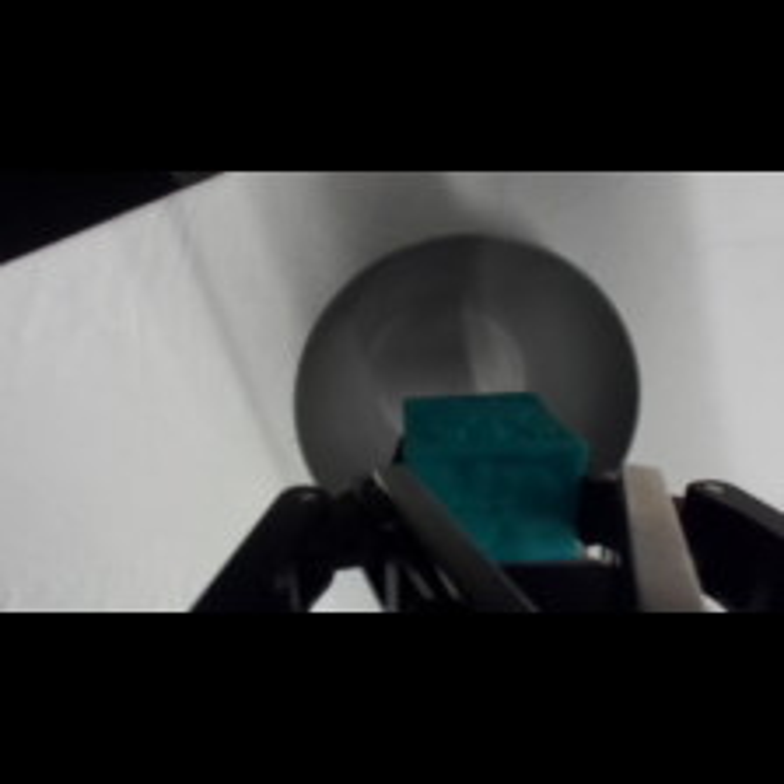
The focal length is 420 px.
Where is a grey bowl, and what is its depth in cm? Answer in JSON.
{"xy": [456, 313], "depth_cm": 25.8}
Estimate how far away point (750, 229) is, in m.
0.243
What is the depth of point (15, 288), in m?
0.263
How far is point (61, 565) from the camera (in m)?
0.308
